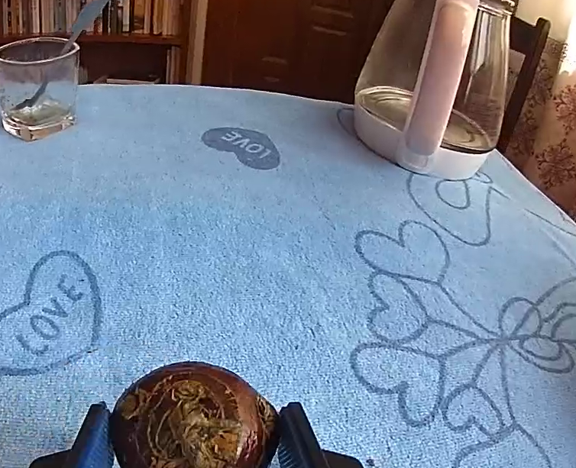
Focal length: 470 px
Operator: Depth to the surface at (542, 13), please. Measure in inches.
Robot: I'd say 41.6 in.
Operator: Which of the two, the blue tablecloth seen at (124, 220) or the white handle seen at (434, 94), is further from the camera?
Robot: Probably the white handle.
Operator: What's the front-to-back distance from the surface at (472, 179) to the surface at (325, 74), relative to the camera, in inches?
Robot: That's about 60.1 in.
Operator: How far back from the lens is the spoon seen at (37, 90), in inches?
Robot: 13.3 in or so.
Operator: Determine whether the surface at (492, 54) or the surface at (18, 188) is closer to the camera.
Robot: Should be the surface at (18, 188).
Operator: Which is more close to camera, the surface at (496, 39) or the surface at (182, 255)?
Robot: The surface at (182, 255) is closer.
